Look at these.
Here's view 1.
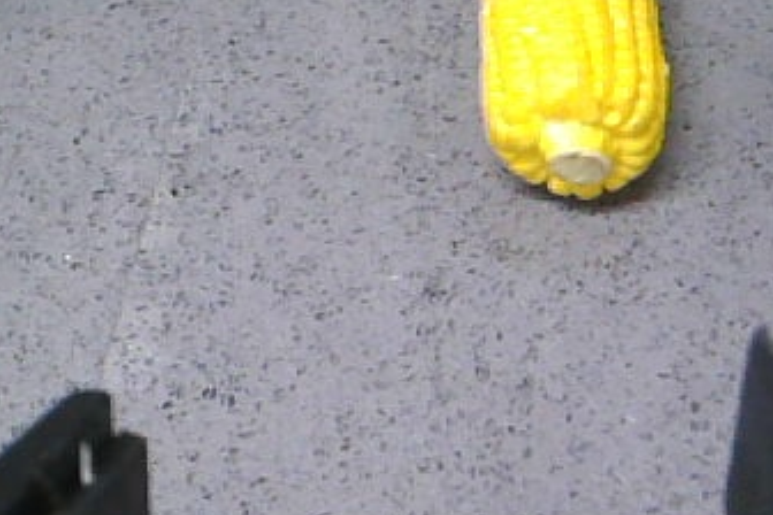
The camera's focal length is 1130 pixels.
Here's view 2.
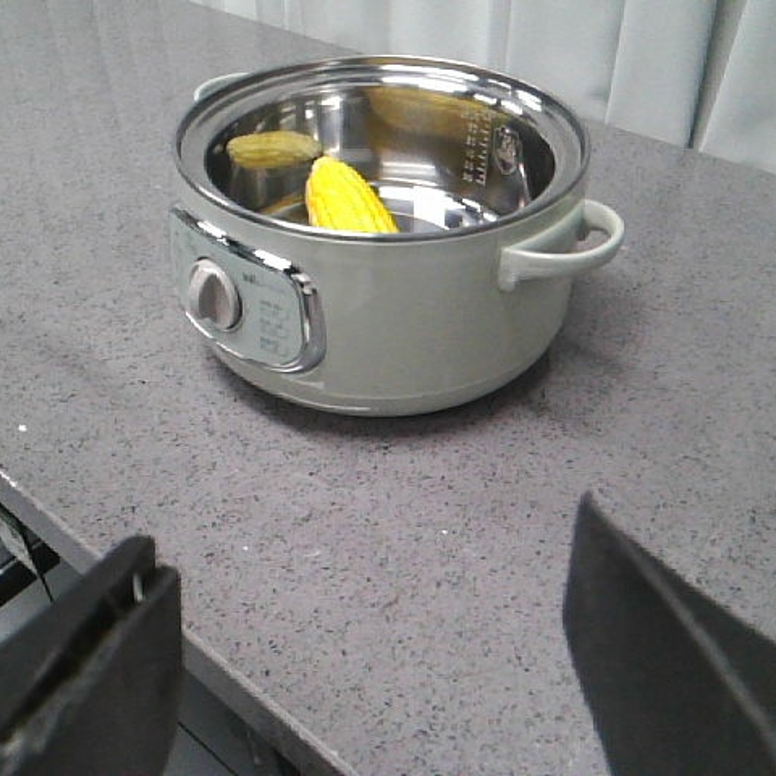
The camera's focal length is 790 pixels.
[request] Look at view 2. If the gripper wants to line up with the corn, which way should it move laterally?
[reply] Left.
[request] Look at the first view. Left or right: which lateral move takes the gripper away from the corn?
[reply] Left.
